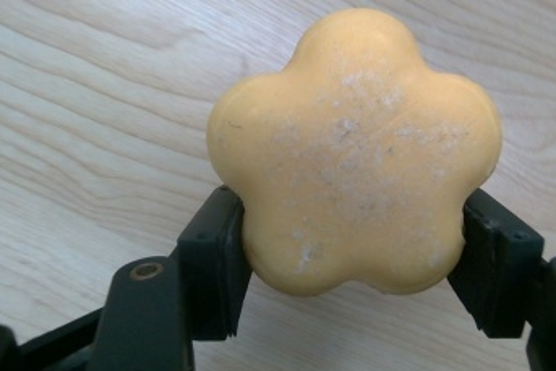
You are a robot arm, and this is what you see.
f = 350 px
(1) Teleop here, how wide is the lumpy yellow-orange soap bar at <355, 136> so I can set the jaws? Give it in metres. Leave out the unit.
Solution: 0.061
